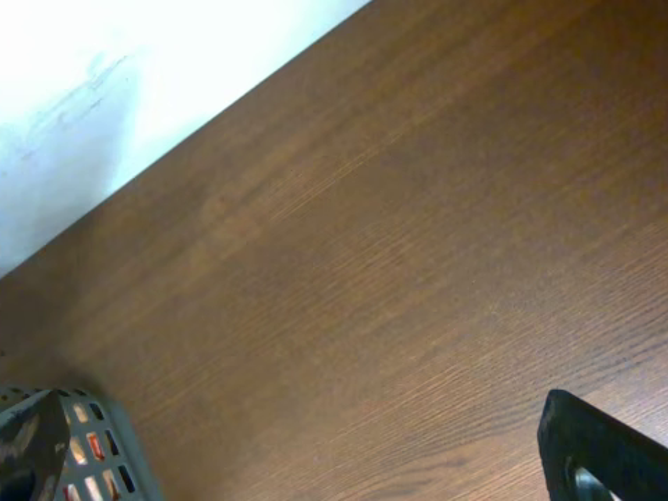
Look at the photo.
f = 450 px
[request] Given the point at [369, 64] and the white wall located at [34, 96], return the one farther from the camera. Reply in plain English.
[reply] Between the white wall located at [34, 96] and the point at [369, 64], the one that lies farther from the camera is the point at [369, 64].
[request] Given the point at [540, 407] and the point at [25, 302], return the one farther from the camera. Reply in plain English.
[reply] Between the point at [25, 302] and the point at [540, 407], the one that lies farther from the camera is the point at [25, 302].
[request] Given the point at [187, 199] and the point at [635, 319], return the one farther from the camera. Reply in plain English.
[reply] Between the point at [635, 319] and the point at [187, 199], the one that lies farther from the camera is the point at [187, 199].
